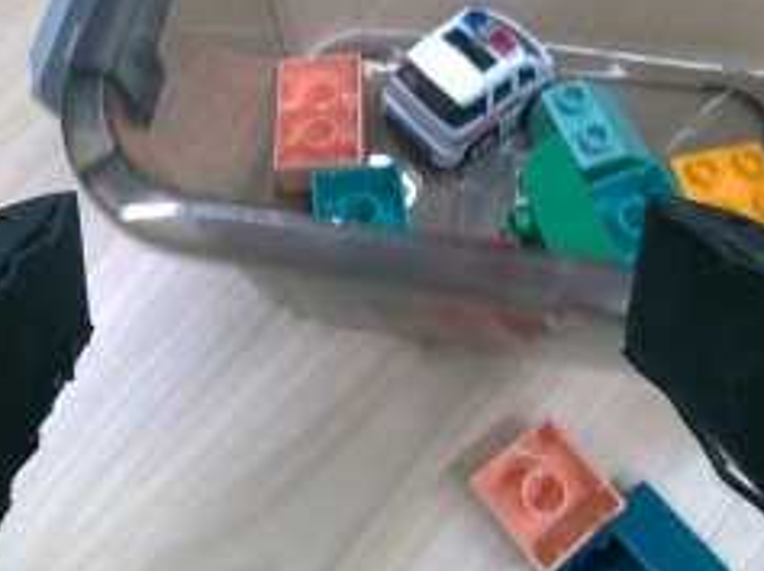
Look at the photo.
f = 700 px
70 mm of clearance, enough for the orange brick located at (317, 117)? Yep.
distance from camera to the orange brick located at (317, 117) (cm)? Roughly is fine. ~26 cm.
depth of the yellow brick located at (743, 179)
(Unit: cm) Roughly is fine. ~23 cm.
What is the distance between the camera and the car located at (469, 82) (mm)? ~236 mm.
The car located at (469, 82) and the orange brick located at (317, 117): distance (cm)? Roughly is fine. ~6 cm.
